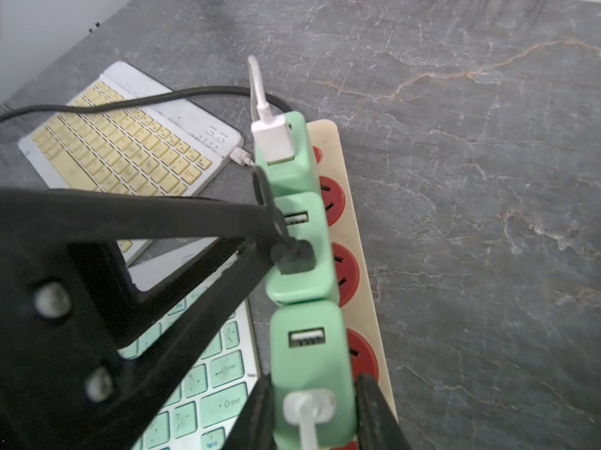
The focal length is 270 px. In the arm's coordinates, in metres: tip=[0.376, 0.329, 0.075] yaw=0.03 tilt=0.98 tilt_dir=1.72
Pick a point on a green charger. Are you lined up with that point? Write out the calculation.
Green charger: at (310, 364)
Where the gripper would land if lowered vertically: (316, 389)
Gap right in the picture ≈ 0.000 m
Gap up in the picture ≈ 0.007 m
Picture right, in the arm's axes = (cos(yaw), sin(yaw)) = (cos(0.03), sin(0.03)) = (1.000, 0.030)
Picture up, in the arm's axes = (-sin(yaw), cos(yaw)) = (-0.030, 1.000)
Move = gap right · picture right + gap up · picture up = 0.000 · (1.000, 0.030) + 0.007 · (-0.030, 1.000) = (0.000, 0.007) m
New position = tip + move = (0.376, 0.329) + (0.000, 0.007) = (0.376, 0.336) m
Length of the move = √(0.000² + 0.007²) = 0.007 m
Lined up (within 0.02 m)? 0.007 < 0.02, so yes
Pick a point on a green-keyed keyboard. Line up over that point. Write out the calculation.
Green-keyed keyboard: at (180, 443)
Where the gripper would land if lowered vertically: (316, 389)
Gap right in the picture ≈ -0.087 m
Gap up in the picture ≈ -0.024 m
Picture right, in the arm's axes = (cos(yaw), sin(yaw)) = (cos(0.03), sin(0.03)) = (1.000, 0.030)
Picture up, in the arm's axes = (-sin(yaw), cos(yaw)) = (-0.030, 1.000)
Move = gap right · picture right + gap up · picture up = -0.087 · (1.000, 0.030) + (-0.024) · (-0.030, 1.000) = (-0.086, -0.027) m
New position = tip + move = (0.376, 0.329) + (-0.086, -0.027) = (0.290, 0.302) m
Length of the move = √((-0.086)² + (-0.027)²) = 0.090 m
Lined up already (within 0.02 m)? 0.090 ≥ 0.02, so no
